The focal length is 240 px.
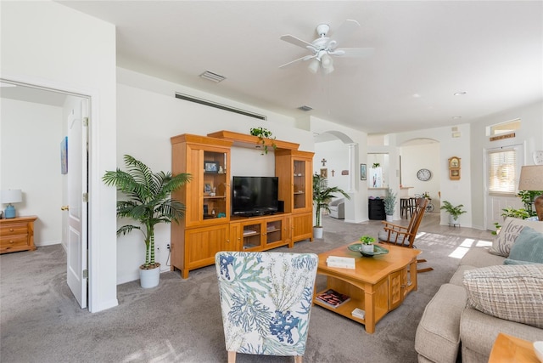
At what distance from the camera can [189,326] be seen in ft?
7.18

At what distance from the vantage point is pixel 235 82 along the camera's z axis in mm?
4016

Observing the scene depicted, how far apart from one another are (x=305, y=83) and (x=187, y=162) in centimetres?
231

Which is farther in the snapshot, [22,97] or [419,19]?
[22,97]

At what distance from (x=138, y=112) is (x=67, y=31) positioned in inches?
42.9

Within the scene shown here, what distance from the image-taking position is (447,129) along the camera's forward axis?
7.17m

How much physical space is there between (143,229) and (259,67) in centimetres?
275

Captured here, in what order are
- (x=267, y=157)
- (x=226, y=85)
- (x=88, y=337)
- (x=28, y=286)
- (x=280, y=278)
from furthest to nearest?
(x=267, y=157)
(x=226, y=85)
(x=28, y=286)
(x=88, y=337)
(x=280, y=278)

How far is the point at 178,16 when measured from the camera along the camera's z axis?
96.0 inches

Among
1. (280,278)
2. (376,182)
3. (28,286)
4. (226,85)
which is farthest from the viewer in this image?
(376,182)

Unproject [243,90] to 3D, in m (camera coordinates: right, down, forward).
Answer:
(-0.49, -1.62, 4.38)

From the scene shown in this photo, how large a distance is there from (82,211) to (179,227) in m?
1.11

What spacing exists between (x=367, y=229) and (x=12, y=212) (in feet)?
24.6

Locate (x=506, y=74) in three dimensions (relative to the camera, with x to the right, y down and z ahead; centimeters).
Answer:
(355, -162, 370)

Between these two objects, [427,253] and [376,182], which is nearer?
[427,253]

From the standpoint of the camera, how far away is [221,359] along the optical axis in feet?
5.85

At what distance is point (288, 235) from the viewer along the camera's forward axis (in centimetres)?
466

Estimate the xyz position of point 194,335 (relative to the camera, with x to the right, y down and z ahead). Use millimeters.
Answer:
(-646, 1291, 2057)

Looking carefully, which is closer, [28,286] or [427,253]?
[28,286]

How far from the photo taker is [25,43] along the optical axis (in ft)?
6.79

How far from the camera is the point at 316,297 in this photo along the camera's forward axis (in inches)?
99.3

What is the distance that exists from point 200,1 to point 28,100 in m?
4.62

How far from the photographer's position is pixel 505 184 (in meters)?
5.99
